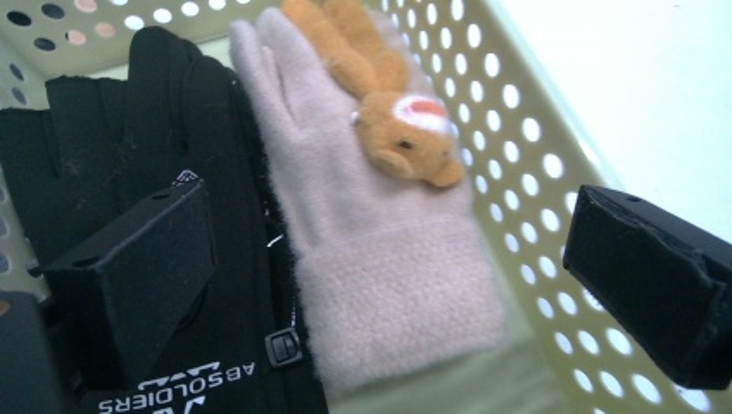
Say whether the small orange plush toy at pixel (380,104) is located less than 300 millimetres from the camera that shot this. Yes or no?
yes
please estimate depth for the surface at (246,309)
Give it in millimetres. Use a full sentence.
The surface at (246,309) is at a depth of 145 millimetres.
Tell which is farther away: the surface at (489,23) or the surface at (655,49). Use a full sentence.
Checking the surface at (489,23) against the surface at (655,49), the farther from the camera turns out to be the surface at (655,49).
Can you tell how far the black glove at pixel (130,163) is from the camera? Give it in millimetres. Use a full sentence.
The camera's distance to the black glove at pixel (130,163) comes out to 152 millimetres.
